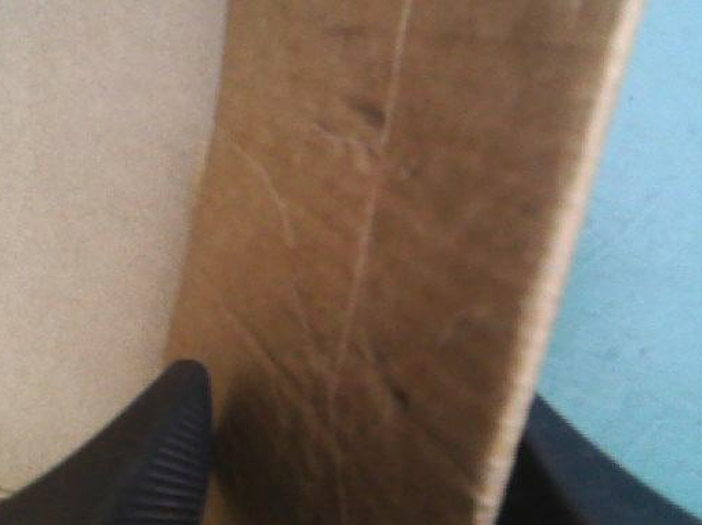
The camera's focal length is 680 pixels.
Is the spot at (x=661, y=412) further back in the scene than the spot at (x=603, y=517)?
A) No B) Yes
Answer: B
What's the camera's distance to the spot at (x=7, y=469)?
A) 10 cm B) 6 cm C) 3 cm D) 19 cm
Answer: D
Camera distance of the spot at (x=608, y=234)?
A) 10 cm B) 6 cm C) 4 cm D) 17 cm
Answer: D
